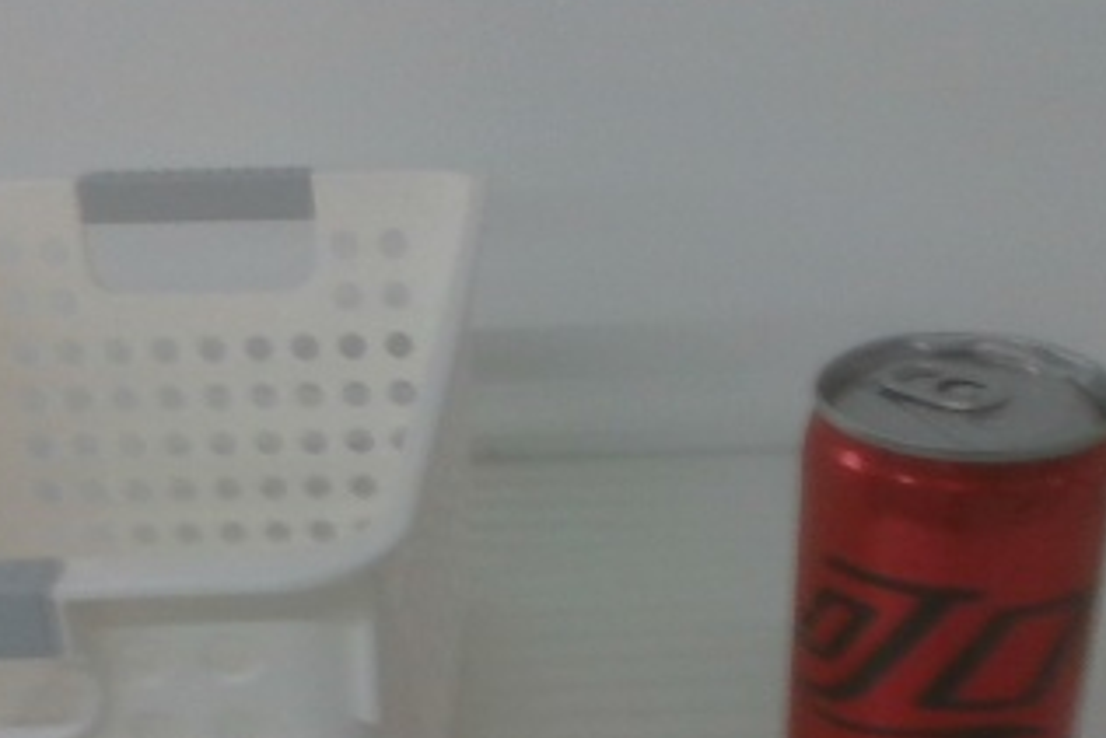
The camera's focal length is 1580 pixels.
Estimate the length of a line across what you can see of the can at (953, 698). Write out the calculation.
Actual size ≈ 5.3 cm
Endpoints: (793, 676), (1077, 716)
Size in pixels = sqrt((1077 - 793)^2 + (716 - 676)^2) = 287 px
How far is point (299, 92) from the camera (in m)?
0.577
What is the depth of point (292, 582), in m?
0.243
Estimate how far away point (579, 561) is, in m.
0.567
